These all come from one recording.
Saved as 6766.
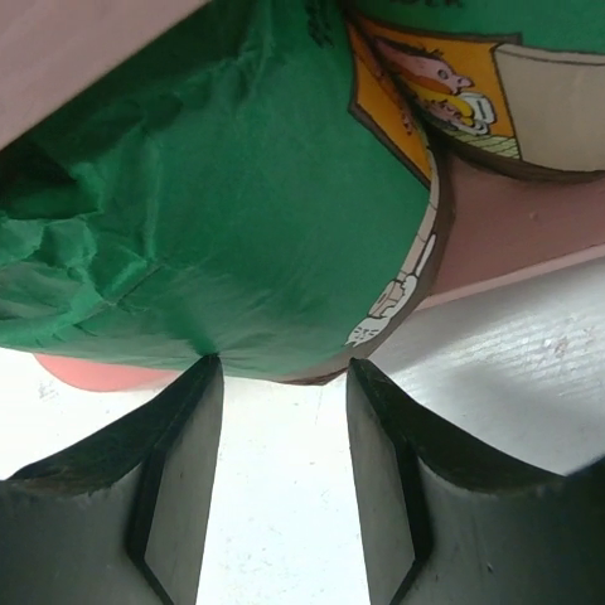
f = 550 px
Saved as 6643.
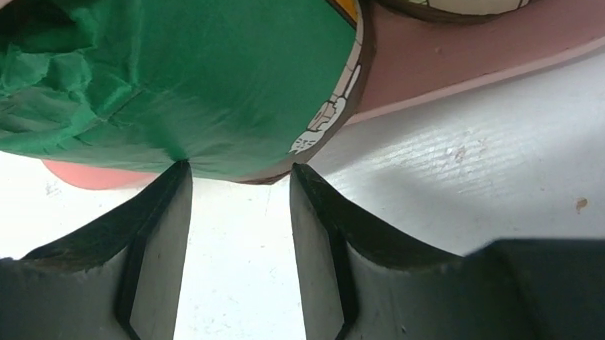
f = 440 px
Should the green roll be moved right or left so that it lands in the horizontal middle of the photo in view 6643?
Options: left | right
right
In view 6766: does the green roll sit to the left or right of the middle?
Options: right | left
left
